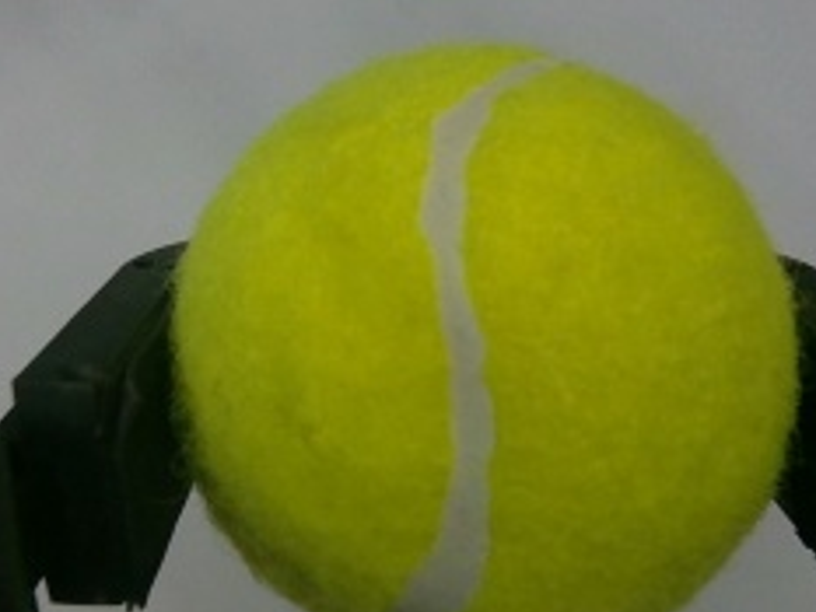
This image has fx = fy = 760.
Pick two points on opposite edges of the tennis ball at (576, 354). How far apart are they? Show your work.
Real size: about 5.8 cm
Opposite edges: (176, 354), (793, 354)
Size in pixels = 793 - 176 = 617 px
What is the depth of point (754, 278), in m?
0.069
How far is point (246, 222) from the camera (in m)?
0.070
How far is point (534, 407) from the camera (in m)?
0.060
